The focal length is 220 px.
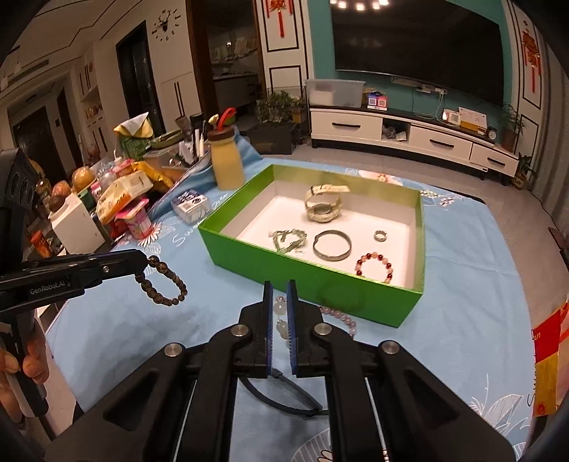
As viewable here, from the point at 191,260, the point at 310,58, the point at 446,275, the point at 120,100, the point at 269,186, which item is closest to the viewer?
the point at 446,275

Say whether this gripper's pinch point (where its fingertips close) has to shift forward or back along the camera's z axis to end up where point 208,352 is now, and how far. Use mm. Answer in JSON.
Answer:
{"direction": "back", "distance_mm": 62}

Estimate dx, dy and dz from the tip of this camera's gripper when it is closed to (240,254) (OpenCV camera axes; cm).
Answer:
(-5.0, -0.8, 13.2)

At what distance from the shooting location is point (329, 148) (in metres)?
1.817

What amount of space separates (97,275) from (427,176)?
1833mm

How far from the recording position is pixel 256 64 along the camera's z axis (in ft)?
9.981

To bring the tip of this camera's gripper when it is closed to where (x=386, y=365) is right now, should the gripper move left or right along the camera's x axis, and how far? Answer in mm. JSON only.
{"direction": "right", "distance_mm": 32}

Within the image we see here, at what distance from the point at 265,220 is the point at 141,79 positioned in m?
3.990

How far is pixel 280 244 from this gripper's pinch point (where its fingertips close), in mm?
209

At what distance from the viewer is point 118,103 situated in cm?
243.8

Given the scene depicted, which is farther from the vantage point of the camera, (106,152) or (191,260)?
(106,152)

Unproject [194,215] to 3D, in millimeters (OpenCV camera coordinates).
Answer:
(-167, -30, 402)

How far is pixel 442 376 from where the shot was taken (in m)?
0.150

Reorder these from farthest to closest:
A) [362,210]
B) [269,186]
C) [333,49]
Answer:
[333,49]
[269,186]
[362,210]

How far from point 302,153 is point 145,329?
1762 mm

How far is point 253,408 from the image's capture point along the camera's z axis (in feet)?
0.536

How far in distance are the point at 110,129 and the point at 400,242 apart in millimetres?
4154

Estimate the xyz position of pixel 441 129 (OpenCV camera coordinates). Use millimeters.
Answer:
(1271, -812, 1248)

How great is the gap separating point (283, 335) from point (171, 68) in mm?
3143

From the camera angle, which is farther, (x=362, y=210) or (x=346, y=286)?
(x=362, y=210)

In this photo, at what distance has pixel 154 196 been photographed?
0.523 meters

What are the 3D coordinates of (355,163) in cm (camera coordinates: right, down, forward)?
(56.9, -52.1, 156.0)

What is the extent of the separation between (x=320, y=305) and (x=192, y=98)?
2.869 m

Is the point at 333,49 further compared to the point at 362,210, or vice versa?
the point at 333,49

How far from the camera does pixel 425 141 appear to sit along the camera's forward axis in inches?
54.29

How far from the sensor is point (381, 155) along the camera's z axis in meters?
1.662

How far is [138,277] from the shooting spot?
0.526 ft
